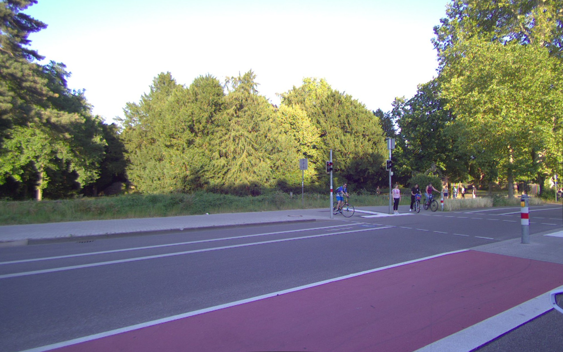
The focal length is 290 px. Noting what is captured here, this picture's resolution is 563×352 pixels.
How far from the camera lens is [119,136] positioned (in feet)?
143

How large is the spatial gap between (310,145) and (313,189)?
6369 mm

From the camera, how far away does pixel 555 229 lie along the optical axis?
9.59 m

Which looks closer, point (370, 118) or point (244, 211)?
point (244, 211)

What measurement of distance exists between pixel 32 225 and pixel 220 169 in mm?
25072

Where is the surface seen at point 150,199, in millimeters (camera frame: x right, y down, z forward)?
(-7350, 1147, 15982)

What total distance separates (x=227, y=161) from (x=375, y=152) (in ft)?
63.3

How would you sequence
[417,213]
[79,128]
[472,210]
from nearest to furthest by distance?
[417,213] < [472,210] < [79,128]

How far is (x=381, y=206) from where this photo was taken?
66.2 feet

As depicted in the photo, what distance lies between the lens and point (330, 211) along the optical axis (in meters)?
16.6

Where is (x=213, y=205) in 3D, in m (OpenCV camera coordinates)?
(-4.11, 1.54, 16.82)

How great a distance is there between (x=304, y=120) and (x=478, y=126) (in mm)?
21424

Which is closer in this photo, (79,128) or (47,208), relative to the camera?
(47,208)

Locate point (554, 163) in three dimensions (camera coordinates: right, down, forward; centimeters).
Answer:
(2980, -154, 3173)

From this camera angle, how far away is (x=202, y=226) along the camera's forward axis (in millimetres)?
11233

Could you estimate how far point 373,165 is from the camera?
125ft

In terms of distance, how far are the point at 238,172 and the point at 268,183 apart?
4.01 metres

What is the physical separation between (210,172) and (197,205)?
60.8ft

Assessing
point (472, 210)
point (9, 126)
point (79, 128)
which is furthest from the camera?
point (9, 126)

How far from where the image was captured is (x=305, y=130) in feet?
138

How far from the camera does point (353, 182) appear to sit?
41.9 m

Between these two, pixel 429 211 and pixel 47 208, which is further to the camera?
pixel 429 211

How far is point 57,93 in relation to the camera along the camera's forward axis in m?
32.5
